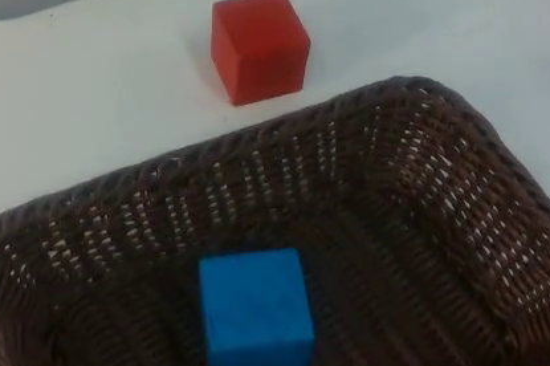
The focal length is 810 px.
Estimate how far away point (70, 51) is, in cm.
55.8
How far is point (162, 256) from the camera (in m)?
0.45
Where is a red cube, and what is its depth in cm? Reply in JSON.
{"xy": [261, 41], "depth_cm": 50.4}
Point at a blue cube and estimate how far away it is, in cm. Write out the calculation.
Pixel: (255, 306)
Endpoints: (204, 323), (309, 311)
Span in the image = √((309 − 204)² + (323 − 311)²) = 106 px
Real span ≈ 5.0 cm
Depth = focal length × real span ÷ span in the image = 810 × 5.0 ÷ 106 = 38.2 cm
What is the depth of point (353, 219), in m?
0.48
